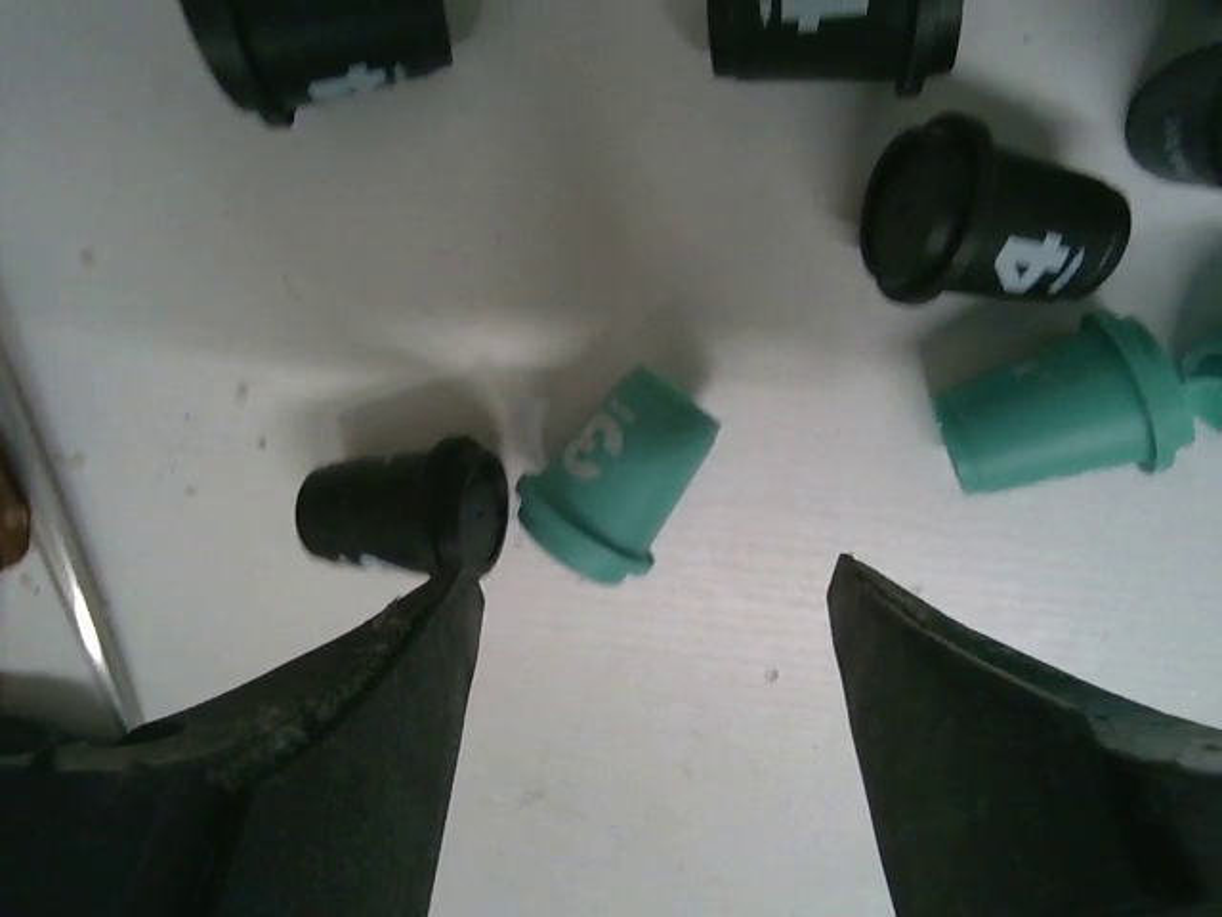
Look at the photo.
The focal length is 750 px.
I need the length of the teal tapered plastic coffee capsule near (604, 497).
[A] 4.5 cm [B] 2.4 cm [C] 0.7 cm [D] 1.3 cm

A

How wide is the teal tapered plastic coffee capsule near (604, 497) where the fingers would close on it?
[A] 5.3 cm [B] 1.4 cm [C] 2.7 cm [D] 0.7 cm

C

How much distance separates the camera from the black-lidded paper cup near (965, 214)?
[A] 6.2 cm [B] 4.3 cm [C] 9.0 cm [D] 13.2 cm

D

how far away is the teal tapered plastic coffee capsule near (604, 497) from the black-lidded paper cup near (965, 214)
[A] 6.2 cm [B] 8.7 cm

B

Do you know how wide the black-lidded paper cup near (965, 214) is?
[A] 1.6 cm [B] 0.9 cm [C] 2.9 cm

C

